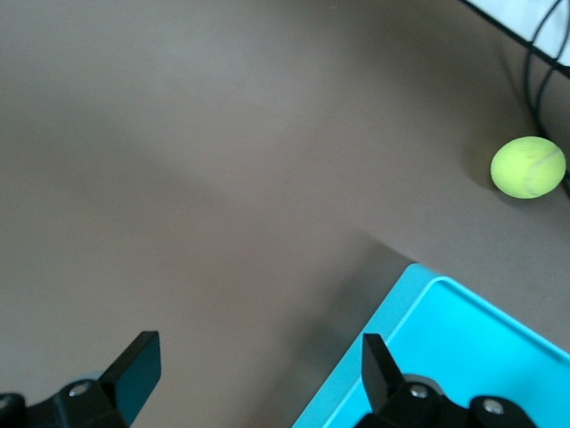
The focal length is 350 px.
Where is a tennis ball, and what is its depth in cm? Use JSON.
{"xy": [529, 165], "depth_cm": 35.5}
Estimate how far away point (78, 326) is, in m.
0.480
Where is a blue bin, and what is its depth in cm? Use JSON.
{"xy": [443, 334], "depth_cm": 43.6}
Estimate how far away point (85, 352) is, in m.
0.483
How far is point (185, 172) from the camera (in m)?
0.441
